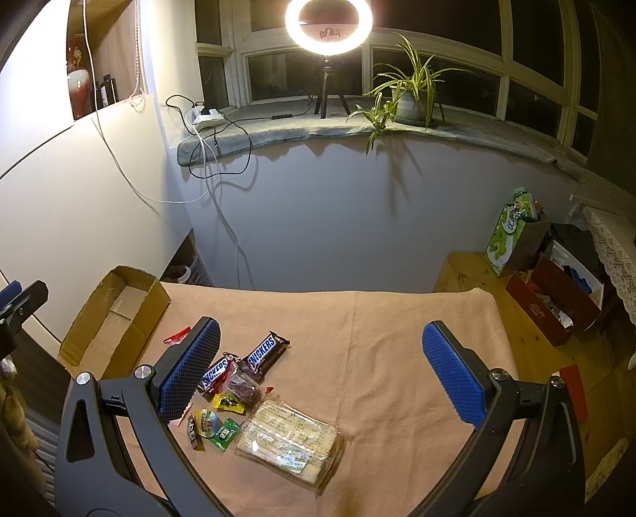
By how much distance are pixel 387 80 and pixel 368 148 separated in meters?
0.33

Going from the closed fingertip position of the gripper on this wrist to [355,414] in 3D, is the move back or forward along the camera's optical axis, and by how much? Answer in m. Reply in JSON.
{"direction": "forward", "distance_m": 0.138}

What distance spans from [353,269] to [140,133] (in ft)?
3.08

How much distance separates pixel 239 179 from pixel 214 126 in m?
0.26

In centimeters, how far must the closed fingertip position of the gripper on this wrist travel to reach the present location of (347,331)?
26.1

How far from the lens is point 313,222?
0.88 metres

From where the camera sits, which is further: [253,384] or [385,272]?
[385,272]

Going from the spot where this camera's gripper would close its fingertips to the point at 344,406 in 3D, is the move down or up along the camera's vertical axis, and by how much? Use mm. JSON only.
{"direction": "down", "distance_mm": 166}

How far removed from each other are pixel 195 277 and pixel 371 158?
0.86m

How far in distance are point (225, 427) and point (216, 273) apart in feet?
2.98

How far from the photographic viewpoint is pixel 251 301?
42.8 cm

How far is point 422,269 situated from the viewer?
3.196 ft

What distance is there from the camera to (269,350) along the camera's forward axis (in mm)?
338

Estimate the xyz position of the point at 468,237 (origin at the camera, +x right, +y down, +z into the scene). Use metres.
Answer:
(0.597, -0.062, 0.848)

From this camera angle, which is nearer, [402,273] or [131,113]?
[131,113]

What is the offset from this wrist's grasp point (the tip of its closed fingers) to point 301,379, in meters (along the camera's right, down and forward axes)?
(-0.026, 0.142, 0.183)

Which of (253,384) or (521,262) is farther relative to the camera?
(521,262)

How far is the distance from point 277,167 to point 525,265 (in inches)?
39.74

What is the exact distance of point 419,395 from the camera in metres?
0.28

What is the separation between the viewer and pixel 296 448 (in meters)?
0.22

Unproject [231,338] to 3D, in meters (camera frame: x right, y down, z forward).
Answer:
(-0.143, 0.140, 0.370)

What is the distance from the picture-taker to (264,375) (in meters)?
0.32

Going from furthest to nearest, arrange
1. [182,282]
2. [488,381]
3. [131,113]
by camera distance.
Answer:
[182,282], [131,113], [488,381]

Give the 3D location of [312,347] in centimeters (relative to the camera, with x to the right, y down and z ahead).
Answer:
(-1.0, 14.3, 35.3)

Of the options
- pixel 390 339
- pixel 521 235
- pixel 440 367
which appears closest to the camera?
pixel 440 367

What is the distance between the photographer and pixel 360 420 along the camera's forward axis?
0.852 ft

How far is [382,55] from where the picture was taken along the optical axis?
95.3 cm
